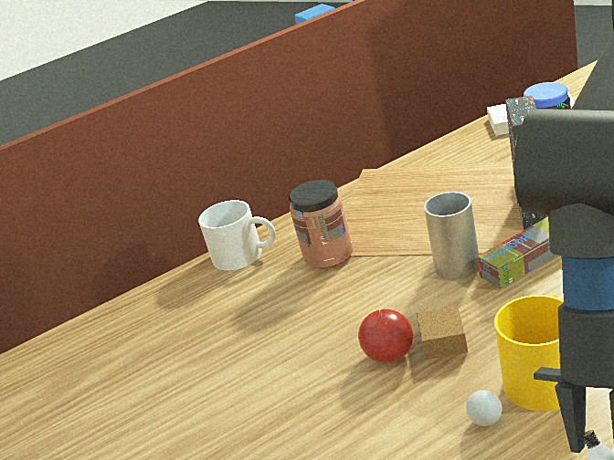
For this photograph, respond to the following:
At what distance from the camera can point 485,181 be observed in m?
1.436

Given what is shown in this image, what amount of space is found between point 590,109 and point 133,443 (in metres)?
0.699

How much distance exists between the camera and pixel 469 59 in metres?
1.808

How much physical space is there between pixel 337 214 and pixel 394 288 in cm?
14.0

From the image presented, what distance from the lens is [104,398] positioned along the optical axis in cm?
117.5

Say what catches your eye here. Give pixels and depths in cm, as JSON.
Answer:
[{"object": "ball", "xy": [483, 408], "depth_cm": 95.7}, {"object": "mug", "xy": [526, 359], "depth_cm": 94.5}]

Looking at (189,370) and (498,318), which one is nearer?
(498,318)

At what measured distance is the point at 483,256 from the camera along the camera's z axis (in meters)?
1.191

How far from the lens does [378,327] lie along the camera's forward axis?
1075 mm

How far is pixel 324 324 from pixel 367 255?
6.61 inches

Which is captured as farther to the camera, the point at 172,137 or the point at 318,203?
the point at 172,137

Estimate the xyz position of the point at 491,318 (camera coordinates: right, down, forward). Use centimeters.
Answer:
(24.2, 11.7, 113.6)

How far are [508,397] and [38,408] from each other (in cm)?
63.4

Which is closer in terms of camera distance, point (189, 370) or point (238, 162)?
point (189, 370)

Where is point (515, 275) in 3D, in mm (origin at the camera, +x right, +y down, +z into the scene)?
(287, 62, 1188)

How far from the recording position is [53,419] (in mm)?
1161

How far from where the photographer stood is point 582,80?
1681 mm

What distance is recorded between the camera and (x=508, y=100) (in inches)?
50.12
